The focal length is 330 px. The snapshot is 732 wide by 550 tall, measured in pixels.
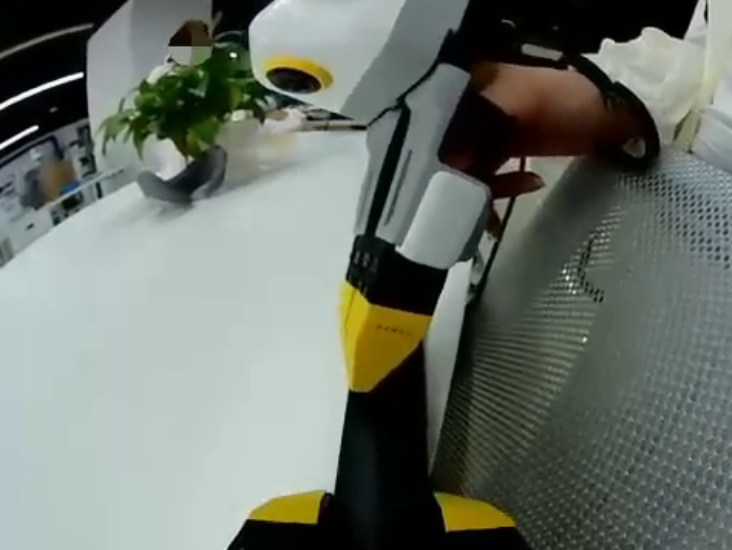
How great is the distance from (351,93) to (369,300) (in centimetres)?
8.2

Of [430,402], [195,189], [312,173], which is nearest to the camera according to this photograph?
[430,402]

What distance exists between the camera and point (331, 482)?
0.122 metres

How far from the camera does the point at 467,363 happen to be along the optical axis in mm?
183

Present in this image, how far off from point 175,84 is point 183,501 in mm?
627

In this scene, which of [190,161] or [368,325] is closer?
[368,325]

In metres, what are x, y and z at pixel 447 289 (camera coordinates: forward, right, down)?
(0.247, 0.062, 0.011)

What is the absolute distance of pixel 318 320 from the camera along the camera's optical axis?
22.2cm

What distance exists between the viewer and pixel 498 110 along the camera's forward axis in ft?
0.353

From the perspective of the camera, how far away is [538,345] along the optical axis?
13.9cm

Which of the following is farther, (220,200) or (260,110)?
(260,110)

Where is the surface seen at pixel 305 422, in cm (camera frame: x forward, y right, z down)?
(15.1, -3.2, 7.4)

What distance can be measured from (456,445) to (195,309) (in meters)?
0.216

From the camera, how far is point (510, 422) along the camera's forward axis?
0.128m

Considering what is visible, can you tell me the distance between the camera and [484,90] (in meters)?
0.107

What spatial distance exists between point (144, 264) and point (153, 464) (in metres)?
0.269

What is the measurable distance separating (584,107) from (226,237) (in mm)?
362

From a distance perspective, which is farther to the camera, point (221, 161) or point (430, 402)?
point (221, 161)

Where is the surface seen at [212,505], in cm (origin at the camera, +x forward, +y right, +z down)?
(10.8, -7.2, 10.0)

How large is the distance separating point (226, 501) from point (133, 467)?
6.2cm

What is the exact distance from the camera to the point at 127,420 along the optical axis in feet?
0.473

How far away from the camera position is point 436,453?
134 mm

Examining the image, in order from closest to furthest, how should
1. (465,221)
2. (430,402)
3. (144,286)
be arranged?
(465,221) < (430,402) < (144,286)
